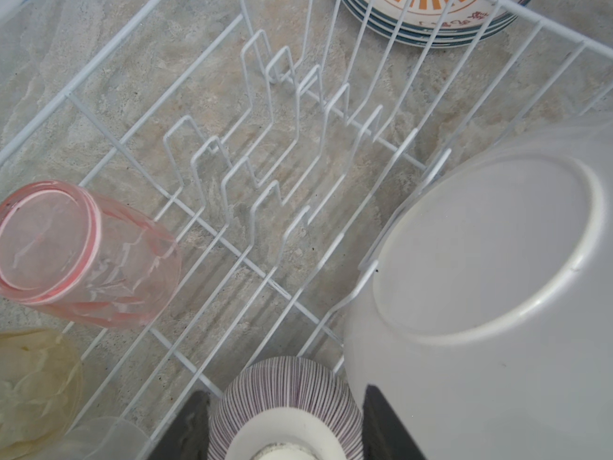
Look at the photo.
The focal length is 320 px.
Question: Need depth of the spot at pixel (389,334) from the camera. (in cm)
Answer: Approx. 17 centimetres

Question: Next: the spot at pixel (408,313) or the spot at pixel (126,318), which is closer to the camera?
Answer: The spot at pixel (408,313)

Question: distance the spot at pixel (126,318) and the upturned pink-striped bowl at (288,425)
(in cm)
Answer: Approx. 12 centimetres

Question: Say how far the spot at pixel (408,313) is from the spot at pixel (40,247). (in cm)
Answer: Approx. 19 centimetres

Question: Please estimate how far the spot at pixel (389,334) lies from the spot at pixel (152,401). (in cm)
Answer: Approx. 19 centimetres

Question: Give the depth of the spot at pixel (40,247) relative to the camera. (in cm)
Answer: Approx. 15 centimetres

Question: Looking at this photo, is the upturned pink-striped bowl at (288,425) or the spot at pixel (152,401) farther from where the picture was taken?
Answer: The spot at pixel (152,401)

